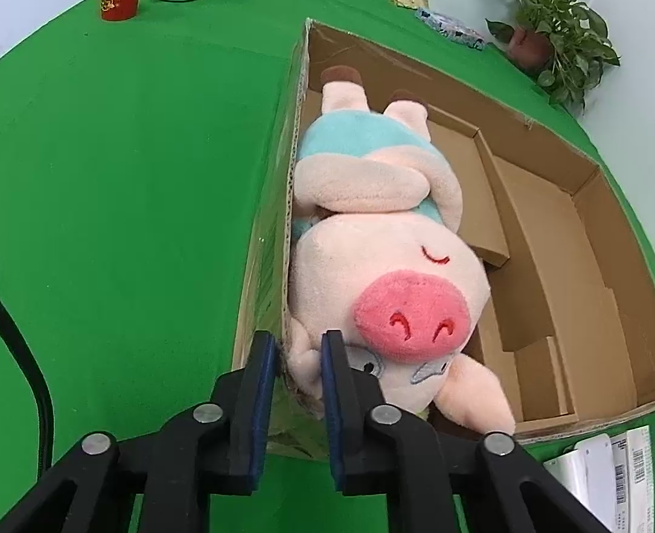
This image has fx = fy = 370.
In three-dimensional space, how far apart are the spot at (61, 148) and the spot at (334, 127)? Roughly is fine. around 22cm
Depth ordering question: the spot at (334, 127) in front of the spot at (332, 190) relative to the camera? no
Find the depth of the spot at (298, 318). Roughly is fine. around 14cm
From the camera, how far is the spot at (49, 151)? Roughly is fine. around 23cm
